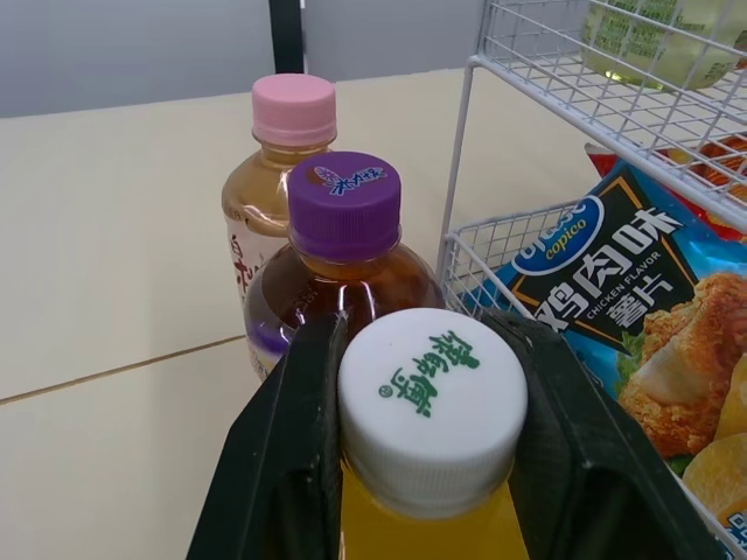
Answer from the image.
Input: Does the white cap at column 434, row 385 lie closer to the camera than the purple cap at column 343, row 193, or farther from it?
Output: Closer
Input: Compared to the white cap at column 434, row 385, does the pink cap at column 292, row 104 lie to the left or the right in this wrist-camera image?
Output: Left
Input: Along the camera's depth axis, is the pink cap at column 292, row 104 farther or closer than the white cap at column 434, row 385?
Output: Farther
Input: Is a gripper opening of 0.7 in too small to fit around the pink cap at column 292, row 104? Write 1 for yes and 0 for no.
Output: 1
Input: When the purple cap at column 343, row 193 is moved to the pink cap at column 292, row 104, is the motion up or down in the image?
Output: Up
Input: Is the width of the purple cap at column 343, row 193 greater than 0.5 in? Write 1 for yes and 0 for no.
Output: 1
